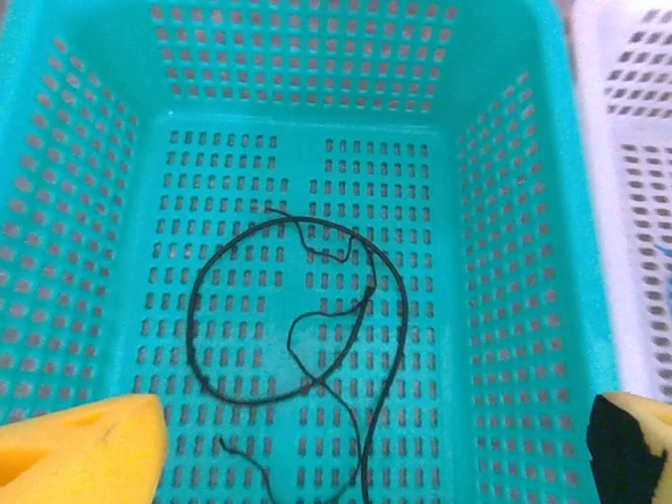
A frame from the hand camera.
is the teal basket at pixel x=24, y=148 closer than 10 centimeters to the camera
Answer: No.
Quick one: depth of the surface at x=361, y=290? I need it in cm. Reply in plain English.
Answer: Seen from the camera, the surface at x=361, y=290 lies at a depth of 30.8 centimeters.
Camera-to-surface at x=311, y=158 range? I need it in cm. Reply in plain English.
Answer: The camera sees the surface at x=311, y=158 at a depth of 33.3 centimeters.
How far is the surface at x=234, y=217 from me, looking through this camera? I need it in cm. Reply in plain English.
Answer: From the viewpoint of this photo, the surface at x=234, y=217 is 31.8 centimeters away.
